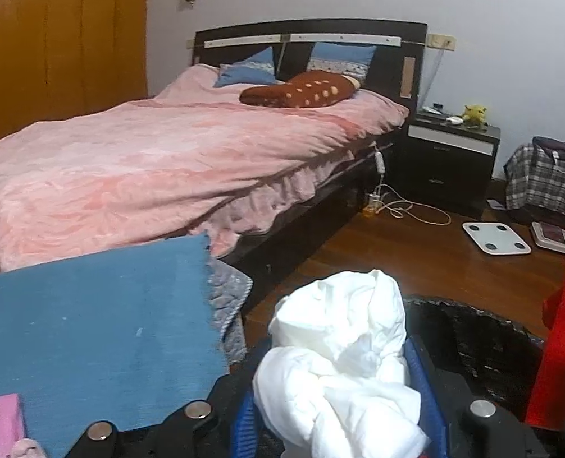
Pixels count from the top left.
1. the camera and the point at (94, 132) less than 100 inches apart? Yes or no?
Yes.
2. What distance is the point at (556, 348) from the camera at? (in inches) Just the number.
5.1
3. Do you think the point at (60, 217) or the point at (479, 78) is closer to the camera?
point at (60, 217)
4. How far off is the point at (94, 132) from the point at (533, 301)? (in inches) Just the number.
76.0
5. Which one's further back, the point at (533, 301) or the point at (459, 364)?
point at (533, 301)
